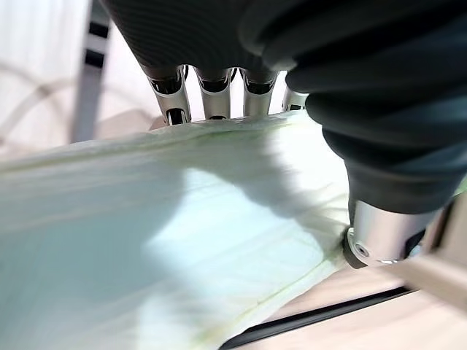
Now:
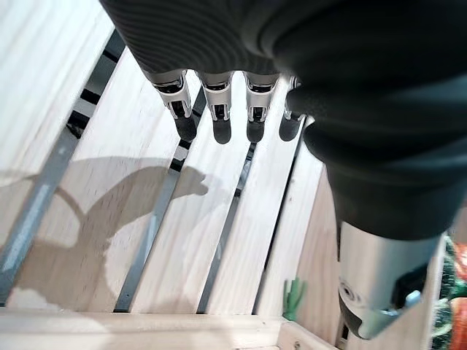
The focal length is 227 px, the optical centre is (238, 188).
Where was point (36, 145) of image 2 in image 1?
[42, 58]
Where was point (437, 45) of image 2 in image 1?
on the gripper
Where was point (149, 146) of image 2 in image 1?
hidden
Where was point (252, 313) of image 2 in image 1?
hidden
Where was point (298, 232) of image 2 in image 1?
hidden
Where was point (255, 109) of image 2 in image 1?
moved
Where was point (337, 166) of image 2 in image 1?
on the gripper
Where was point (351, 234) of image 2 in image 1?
on the gripper
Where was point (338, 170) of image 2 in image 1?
on the gripper
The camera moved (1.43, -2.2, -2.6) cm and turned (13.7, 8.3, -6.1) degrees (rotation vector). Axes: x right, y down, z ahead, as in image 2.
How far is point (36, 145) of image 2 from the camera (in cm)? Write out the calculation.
Match in image 1: (42, 58)
Lens distortion: small
With the camera's turn undone = (42, 58) rotated by (-13.7, -8.3, 6.1) degrees = (19, 89)
Disparity in y = 89 − 145 = -56 px
Pixels from centre = 89 − 188 = -99 px
Depth = (focal length × move down − pixels from centre × move ahead) / disparity = (227 × (-2.2) − (-99) × (-2.6)) / (-56) = (-499.4 − 257.4) / (-56) = -756.8 / (-56) = 13.5 cm
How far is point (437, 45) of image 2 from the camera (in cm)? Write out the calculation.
Match in image 1: it moves with the camera, so can't triangulate
Estimated depth ≈ 3.8 cm
